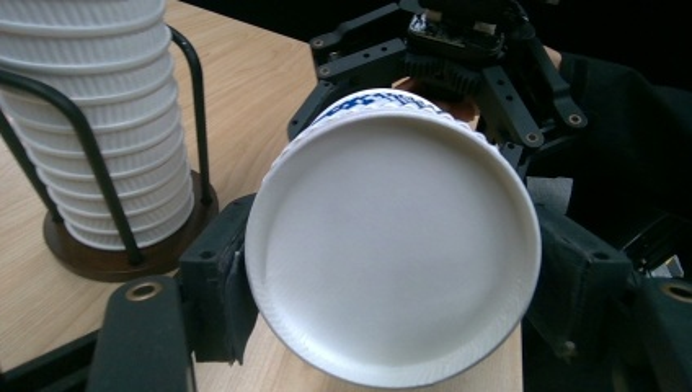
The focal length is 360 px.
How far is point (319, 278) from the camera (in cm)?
7.6
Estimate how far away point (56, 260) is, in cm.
22.2
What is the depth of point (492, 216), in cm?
7.2
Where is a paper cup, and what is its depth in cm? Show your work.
Location: (392, 240)
Edges: (289, 144), (493, 349)
Size in pixels = √((493 − 289)² + (349 − 144)²) = 289 px
Real size ≈ 5.9 cm
Distance from the camera = focal length × real size ÷ size in pixels = 360 × 5.9 ÷ 289 = 7.3 cm
